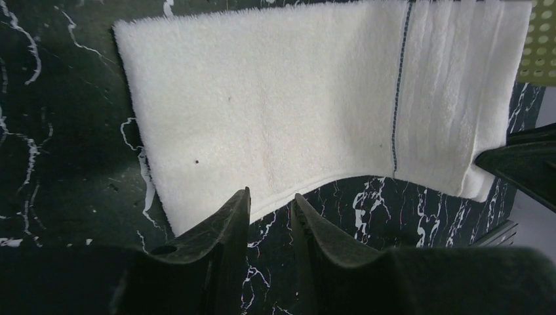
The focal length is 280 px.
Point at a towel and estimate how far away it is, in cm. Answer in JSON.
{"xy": [294, 98], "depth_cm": 24.0}
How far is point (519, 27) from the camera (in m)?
0.167
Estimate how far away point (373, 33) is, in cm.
23.2
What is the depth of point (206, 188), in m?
0.218
